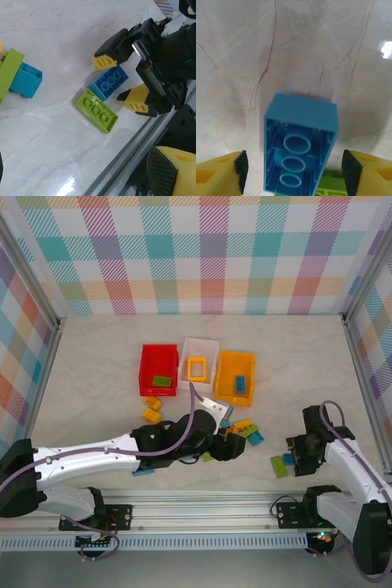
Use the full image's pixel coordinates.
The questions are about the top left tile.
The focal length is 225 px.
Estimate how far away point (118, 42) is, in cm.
27.9
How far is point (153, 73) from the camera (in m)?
0.254
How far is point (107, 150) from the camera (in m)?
0.316
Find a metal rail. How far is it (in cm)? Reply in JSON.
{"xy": [144, 142], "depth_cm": 34.8}
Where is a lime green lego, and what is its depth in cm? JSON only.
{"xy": [97, 110], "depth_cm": 32.2}
